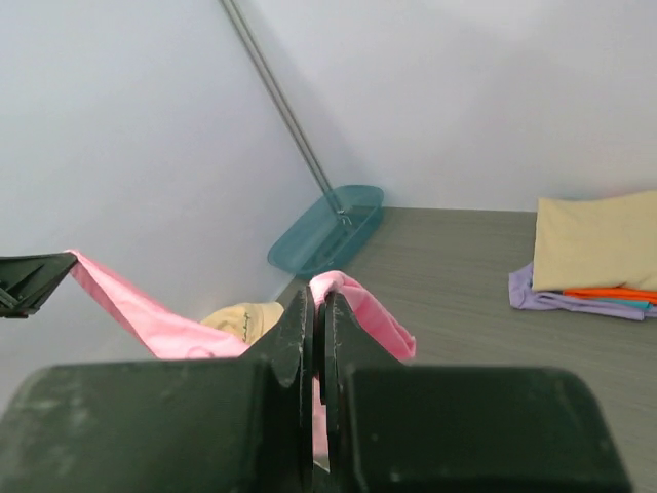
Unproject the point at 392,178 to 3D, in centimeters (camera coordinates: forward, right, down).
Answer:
(111.6, 17.3, -18.8)

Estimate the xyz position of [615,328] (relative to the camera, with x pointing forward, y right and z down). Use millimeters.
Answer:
(653, 469, 135)

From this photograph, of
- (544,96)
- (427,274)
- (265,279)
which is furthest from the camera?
(265,279)

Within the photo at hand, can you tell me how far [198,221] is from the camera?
1003 mm

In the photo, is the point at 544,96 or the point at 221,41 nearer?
the point at 544,96

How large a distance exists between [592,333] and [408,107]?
0.592m

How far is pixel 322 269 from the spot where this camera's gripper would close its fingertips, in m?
0.958

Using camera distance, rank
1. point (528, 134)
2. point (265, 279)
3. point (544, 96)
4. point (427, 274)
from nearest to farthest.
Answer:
point (544, 96)
point (528, 134)
point (427, 274)
point (265, 279)

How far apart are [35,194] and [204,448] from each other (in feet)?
3.035

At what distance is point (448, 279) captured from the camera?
2.915ft

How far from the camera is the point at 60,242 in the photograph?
2.621 ft

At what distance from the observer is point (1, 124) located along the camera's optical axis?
0.716m

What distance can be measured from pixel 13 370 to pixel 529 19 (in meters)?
1.128

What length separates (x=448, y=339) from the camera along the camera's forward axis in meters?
0.777

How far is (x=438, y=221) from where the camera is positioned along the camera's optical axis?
1050 mm

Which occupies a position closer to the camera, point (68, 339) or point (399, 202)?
point (68, 339)

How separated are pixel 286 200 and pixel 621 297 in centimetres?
84.3

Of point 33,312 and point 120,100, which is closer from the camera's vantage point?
point 33,312

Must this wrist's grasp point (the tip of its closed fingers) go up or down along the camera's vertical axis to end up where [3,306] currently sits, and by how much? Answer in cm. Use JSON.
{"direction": "down", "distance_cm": 5.0}

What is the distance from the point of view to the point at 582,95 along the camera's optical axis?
2.294ft

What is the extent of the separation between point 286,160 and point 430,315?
2.036 feet

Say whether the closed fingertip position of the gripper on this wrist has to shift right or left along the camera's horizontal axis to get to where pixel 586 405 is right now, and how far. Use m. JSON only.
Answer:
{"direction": "right", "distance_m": 0.024}

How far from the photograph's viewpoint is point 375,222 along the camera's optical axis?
1.138 metres

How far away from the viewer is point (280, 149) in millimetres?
1159

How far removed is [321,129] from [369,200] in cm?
24.9

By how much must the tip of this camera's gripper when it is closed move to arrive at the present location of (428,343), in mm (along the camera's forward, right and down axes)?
(642, 197, 174)

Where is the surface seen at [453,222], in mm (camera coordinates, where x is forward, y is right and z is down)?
(1022, 313, -60)
